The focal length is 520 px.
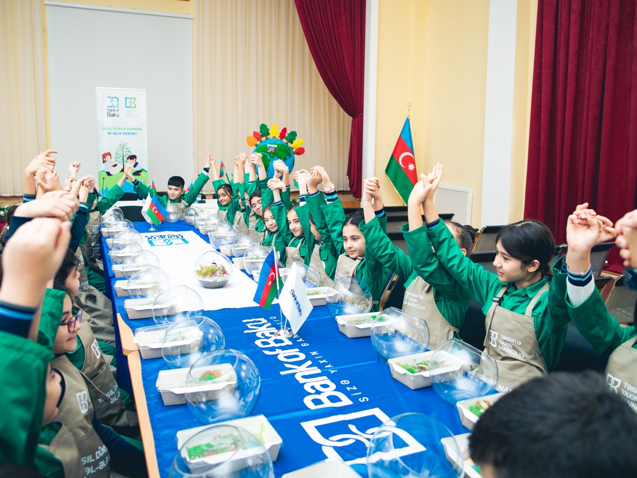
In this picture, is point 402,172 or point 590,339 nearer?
point 590,339

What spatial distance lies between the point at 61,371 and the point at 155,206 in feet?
12.3

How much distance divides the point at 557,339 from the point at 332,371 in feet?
2.91

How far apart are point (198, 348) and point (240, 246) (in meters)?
2.08

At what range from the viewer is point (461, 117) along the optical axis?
6739 millimetres

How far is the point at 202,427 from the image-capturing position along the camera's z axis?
4.38 ft

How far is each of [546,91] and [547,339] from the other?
13.3 ft

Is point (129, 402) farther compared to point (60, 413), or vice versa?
point (129, 402)

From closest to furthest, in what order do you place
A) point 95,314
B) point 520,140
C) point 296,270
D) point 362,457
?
point 362,457 → point 296,270 → point 95,314 → point 520,140

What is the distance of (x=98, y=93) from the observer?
8.10 meters

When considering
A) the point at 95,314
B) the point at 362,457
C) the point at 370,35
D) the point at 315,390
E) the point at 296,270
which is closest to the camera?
the point at 362,457

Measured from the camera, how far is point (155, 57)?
28.5 ft

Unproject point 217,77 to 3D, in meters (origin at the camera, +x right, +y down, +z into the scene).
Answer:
(-1.77, -2.83, 9.08)

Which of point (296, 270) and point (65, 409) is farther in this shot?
point (296, 270)

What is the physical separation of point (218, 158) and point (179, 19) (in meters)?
2.38

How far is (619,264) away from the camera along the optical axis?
476 centimetres

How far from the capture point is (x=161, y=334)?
1981mm

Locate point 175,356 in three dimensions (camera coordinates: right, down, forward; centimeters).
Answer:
(-48, 39, 173)

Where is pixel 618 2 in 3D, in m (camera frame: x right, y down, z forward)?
(2.56, -2.01, 4.50)

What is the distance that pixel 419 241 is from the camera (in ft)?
7.35

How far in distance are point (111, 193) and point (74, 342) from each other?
4.27m

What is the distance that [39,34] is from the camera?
8.09 meters

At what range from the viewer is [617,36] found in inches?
181
